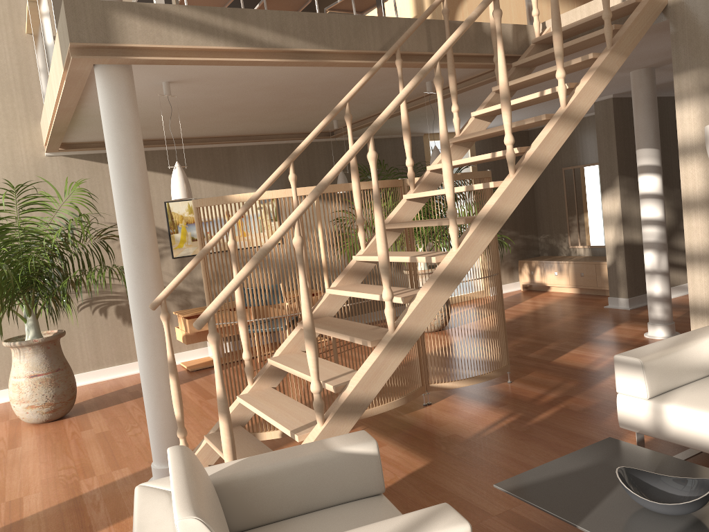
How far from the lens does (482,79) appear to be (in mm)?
5182

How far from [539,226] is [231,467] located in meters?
8.02

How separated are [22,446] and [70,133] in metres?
2.80

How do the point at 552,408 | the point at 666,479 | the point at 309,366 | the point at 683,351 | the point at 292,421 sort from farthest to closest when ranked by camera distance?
1. the point at 552,408
2. the point at 683,351
3. the point at 292,421
4. the point at 309,366
5. the point at 666,479

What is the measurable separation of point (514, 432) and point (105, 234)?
13.7 feet

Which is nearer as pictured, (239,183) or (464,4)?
(464,4)

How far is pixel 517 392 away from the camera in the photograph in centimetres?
452

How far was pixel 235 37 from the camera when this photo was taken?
356 cm

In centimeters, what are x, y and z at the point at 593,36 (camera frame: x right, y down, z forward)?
(147, -141, 378)

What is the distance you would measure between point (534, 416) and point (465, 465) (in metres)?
0.84

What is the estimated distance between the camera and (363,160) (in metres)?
7.97

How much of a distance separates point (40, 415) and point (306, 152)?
415 centimetres

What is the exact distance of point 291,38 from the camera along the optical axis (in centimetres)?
372

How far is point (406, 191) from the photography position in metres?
4.34

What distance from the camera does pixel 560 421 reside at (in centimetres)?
386

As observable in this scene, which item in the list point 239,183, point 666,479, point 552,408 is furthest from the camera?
point 239,183

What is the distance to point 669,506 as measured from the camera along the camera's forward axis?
2.03 meters

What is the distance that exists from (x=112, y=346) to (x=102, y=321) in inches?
11.4

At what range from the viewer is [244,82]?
4460 mm

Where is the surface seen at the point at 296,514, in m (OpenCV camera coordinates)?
(-0.21, 0.90, 2.23)

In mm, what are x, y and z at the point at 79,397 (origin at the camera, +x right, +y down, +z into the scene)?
(-2641, 1259, 5892)

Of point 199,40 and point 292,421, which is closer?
point 292,421

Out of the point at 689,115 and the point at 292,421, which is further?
the point at 689,115
